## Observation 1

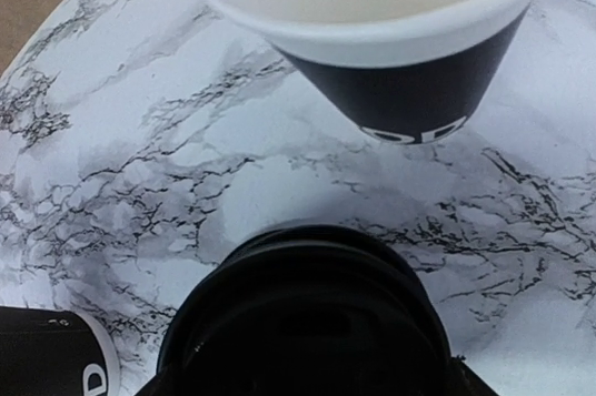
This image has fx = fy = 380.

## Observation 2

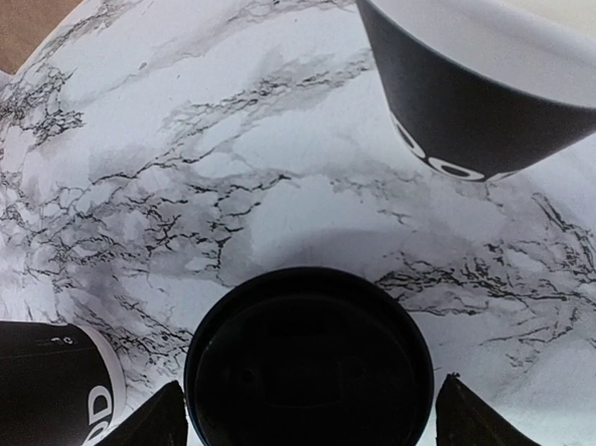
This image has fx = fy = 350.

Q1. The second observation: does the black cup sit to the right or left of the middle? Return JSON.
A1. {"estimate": "right"}

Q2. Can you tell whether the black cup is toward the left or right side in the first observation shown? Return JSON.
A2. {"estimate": "left"}

